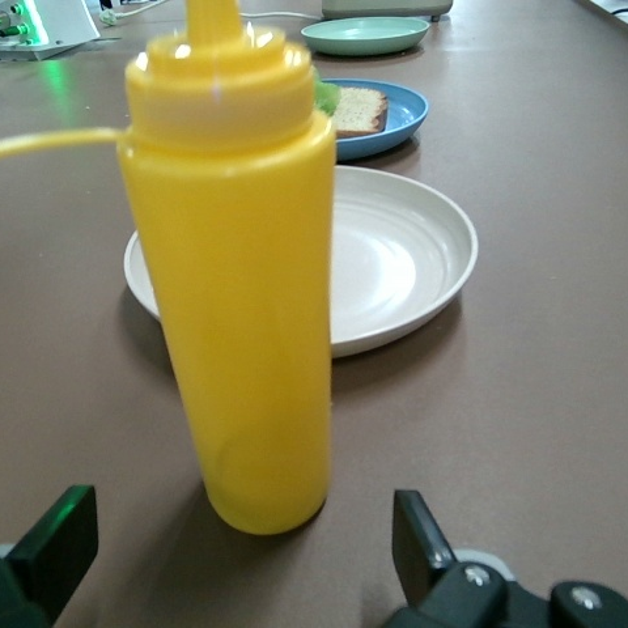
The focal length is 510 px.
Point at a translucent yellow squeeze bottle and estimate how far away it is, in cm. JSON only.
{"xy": [225, 151], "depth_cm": 9.3}
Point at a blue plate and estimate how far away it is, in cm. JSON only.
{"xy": [406, 105], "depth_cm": 50.4}
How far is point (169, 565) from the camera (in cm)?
17.3
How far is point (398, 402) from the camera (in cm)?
22.4
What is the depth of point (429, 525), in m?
0.12
